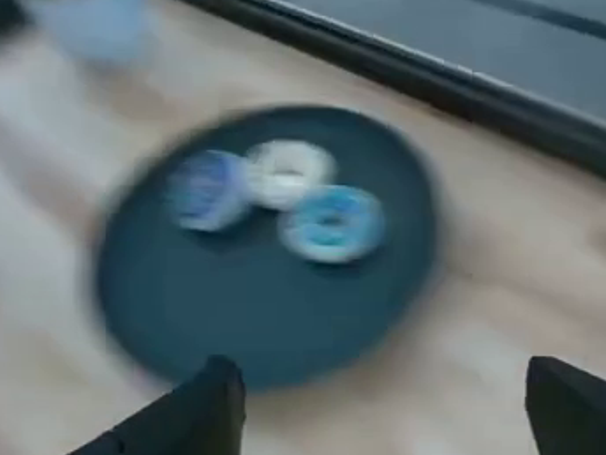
Width of the black plate please.
A. 116 millimetres
B. 183 millimetres
B.
How far does the camera sit from the black plate?
A. 313 millimetres
B. 193 millimetres
A.
